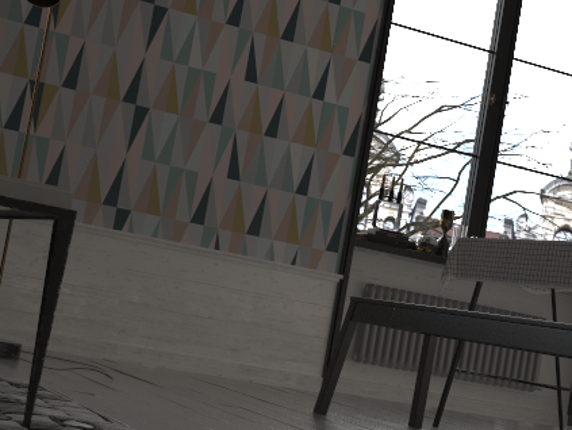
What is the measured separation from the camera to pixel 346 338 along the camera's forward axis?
4.53m

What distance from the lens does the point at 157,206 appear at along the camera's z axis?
563 centimetres

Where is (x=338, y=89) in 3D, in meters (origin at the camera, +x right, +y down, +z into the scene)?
(0.26, -0.63, 6.08)

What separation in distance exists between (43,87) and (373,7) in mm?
1804

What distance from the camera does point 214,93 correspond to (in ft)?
18.9

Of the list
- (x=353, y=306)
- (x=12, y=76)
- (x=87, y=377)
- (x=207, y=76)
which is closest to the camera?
(x=87, y=377)

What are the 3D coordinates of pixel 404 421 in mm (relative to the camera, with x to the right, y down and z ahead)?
(488, 857, 5069)

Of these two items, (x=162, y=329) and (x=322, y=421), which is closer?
(x=322, y=421)

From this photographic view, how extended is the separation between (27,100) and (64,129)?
0.21 meters

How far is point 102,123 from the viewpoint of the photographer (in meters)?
5.50

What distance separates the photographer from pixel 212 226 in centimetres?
576

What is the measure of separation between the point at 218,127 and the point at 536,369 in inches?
94.6

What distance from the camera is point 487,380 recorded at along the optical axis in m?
6.75

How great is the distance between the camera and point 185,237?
5698 millimetres

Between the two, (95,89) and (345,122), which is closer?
(95,89)

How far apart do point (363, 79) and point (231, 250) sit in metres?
1.13

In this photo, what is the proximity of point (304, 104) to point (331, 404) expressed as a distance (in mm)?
1573

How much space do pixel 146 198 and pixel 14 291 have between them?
0.77 metres

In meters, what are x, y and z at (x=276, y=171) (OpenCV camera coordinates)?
(-0.05, -0.22, 5.92)

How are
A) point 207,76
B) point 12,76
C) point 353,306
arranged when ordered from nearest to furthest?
point 353,306 < point 12,76 < point 207,76

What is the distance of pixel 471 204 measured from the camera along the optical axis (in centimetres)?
669

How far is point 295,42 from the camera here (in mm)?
5966

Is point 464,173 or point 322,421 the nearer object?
point 322,421
